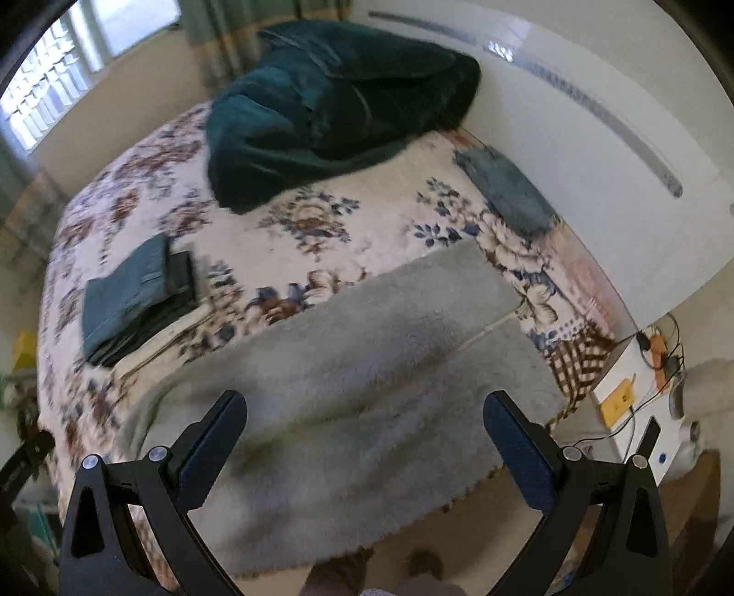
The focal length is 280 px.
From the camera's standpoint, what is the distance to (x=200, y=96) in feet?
3.089
